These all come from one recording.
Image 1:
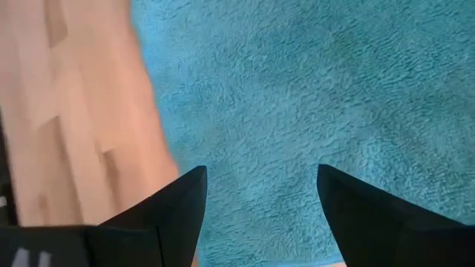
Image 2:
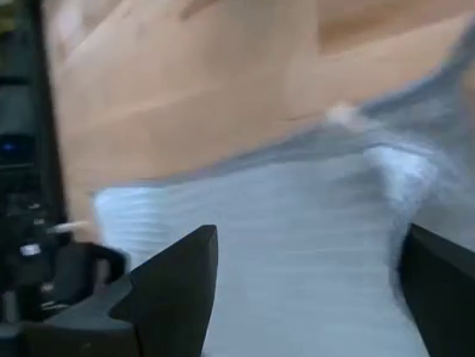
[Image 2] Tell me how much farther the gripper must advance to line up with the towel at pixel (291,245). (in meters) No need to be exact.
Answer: 0.06 m.
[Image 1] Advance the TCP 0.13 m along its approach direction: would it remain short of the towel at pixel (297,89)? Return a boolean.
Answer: False
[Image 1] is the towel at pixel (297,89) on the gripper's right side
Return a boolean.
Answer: True
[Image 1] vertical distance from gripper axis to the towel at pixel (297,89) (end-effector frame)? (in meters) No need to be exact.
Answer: Up: 0.03 m.
